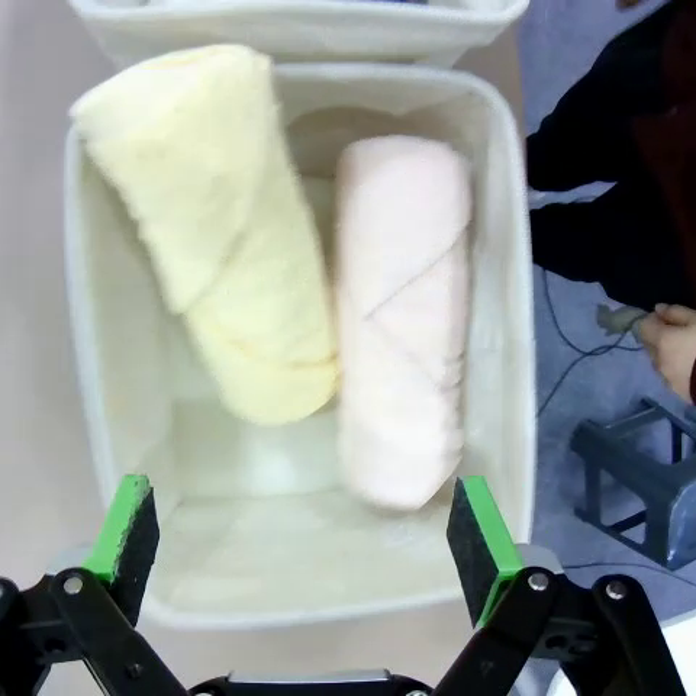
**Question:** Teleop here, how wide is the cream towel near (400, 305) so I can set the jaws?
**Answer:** approx. 7.3cm

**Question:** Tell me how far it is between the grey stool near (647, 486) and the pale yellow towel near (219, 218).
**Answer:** approx. 129.6cm

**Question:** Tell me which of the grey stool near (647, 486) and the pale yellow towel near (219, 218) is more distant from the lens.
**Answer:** the grey stool

